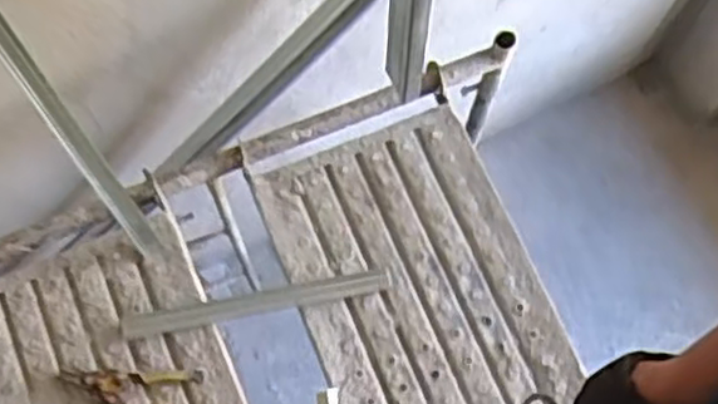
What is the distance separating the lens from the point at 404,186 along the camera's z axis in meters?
1.626

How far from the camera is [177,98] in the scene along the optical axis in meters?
2.186

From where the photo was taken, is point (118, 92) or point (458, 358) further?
point (118, 92)

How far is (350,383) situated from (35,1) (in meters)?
0.924

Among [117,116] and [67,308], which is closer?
[67,308]

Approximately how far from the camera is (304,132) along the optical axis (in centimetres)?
167.3

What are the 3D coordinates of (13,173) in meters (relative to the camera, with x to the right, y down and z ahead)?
(-0.824, -0.067, 2.067)

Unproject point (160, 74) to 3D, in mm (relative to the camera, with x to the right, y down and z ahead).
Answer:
(-479, -307, 2107)

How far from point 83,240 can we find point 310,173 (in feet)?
1.403

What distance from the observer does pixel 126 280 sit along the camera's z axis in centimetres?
152.7

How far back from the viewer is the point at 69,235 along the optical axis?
61.08 inches

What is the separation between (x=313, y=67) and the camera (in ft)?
7.365

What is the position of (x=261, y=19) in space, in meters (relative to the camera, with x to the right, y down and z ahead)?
(-0.225, -0.422, 2.031)

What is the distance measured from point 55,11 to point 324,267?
73.9cm

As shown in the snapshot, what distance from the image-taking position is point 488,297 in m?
1.551

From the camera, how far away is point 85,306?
1531 mm

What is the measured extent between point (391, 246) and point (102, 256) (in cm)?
51.9

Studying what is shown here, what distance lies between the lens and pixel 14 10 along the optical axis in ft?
5.401

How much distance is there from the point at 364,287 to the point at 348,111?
0.357 meters

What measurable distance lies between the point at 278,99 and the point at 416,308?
3.166 ft

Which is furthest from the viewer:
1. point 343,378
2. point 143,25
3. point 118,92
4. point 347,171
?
point 118,92

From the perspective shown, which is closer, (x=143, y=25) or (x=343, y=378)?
(x=343, y=378)

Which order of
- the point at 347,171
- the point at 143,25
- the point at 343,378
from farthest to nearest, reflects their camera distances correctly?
the point at 143,25, the point at 347,171, the point at 343,378
